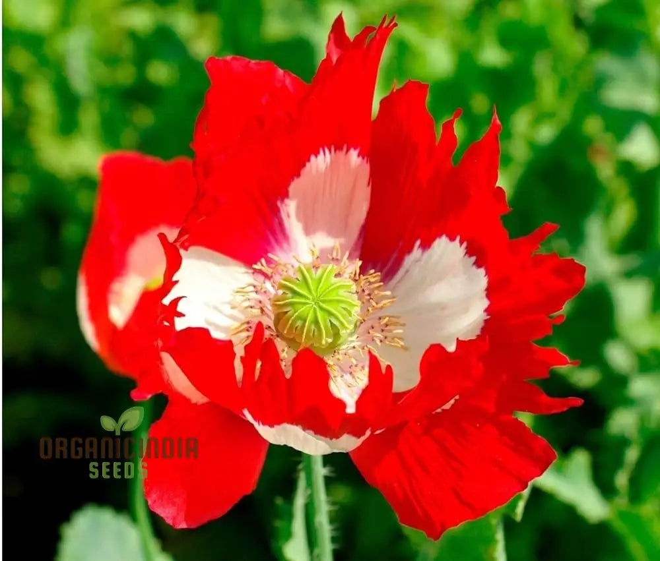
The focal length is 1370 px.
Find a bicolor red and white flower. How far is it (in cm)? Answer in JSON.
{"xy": [352, 297], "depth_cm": 28.7}
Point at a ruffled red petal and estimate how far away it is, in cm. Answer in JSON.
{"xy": [278, 143], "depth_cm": 27.7}
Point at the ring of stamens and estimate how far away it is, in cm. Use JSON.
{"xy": [339, 335], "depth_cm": 28.4}
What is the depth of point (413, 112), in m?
0.274
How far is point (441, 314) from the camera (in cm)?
28.3
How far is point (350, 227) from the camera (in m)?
0.297
